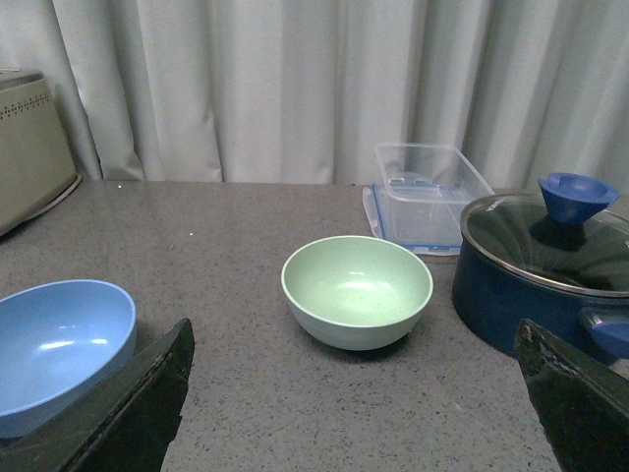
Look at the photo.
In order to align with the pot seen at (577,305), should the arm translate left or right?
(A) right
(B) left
A

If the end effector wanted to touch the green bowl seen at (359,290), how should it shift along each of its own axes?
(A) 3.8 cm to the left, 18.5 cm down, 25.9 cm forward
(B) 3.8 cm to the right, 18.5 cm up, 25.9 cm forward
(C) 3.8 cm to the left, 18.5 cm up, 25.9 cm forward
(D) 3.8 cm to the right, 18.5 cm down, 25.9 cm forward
D

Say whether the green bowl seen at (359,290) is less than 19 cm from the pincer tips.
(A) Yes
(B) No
B

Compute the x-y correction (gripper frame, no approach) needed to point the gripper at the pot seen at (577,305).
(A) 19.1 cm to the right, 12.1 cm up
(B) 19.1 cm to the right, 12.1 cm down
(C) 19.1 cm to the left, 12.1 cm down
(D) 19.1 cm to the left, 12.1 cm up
B

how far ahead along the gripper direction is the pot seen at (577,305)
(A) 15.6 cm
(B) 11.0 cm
A

